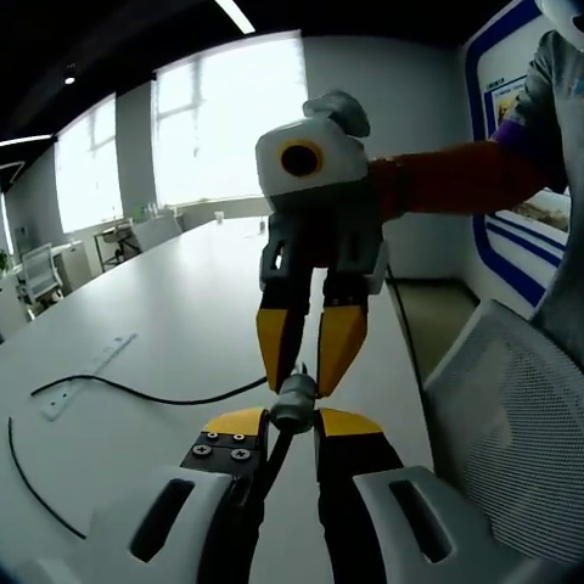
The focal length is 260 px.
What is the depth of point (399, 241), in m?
2.265
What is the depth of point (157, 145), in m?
2.492
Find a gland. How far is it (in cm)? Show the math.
Position in the image: (295, 403)
Edges: (278, 395), (314, 403)
Apparent span = sqrt((314 - 278)^2 + (403 - 395)^2) = 37 px
Physical span ≈ 1.7 cm
Depth = focal length * physical span / apparent span = 260 * 1.7 / 37 = 11.9 cm
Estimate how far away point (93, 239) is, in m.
3.039
